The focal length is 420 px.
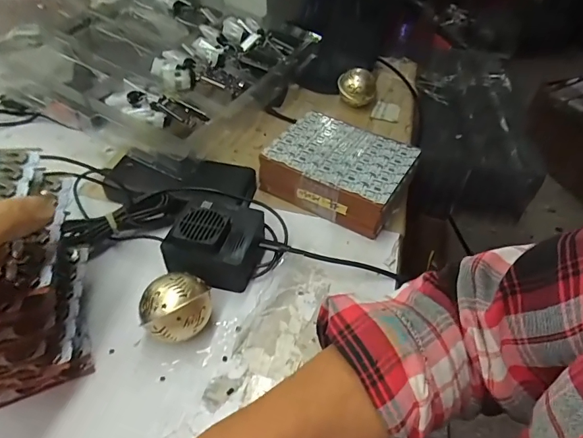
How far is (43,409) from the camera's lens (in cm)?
32.1

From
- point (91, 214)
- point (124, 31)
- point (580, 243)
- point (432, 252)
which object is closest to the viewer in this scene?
point (580, 243)

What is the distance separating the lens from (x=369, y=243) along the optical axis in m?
0.443

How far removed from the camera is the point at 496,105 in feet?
3.328

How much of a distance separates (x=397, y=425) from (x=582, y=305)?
0.428ft

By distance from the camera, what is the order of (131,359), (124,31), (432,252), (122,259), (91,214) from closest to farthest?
(131,359), (122,259), (91,214), (124,31), (432,252)

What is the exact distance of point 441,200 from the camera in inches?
35.54

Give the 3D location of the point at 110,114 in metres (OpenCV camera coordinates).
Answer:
(-0.207, -0.120, 0.495)

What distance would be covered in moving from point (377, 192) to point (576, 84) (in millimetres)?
1491

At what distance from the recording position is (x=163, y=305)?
0.325 m

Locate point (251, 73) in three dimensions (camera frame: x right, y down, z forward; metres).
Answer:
(-0.054, -0.204, 0.591)

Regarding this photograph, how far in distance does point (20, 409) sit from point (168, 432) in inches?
4.35

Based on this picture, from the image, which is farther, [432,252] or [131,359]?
[432,252]

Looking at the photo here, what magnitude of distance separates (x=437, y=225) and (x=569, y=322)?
0.760 metres

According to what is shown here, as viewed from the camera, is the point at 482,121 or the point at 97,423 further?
the point at 482,121

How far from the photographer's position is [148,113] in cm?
48.8

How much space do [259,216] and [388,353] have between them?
19.6 centimetres

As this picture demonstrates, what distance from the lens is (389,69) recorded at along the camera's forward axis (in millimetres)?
691

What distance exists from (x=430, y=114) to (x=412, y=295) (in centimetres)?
87.5

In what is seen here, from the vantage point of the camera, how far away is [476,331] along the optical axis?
11.10 inches

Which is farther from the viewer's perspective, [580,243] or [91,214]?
[91,214]

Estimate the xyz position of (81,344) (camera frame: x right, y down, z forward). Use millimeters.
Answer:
(-168, 100, 347)

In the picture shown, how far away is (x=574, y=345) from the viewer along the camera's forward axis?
22.0cm
